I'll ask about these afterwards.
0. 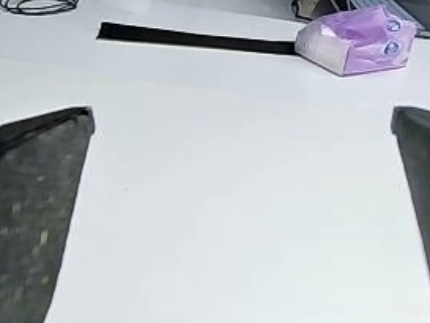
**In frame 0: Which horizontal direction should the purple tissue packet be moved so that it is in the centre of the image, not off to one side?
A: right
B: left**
B: left

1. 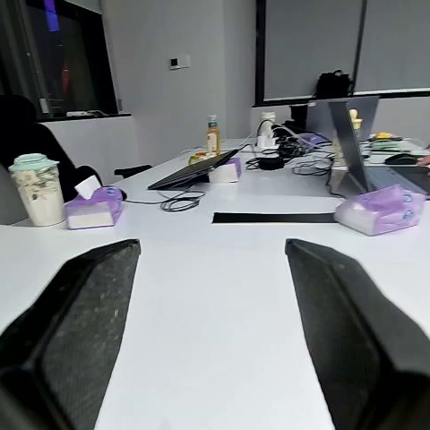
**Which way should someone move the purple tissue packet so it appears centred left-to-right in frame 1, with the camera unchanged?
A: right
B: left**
B: left

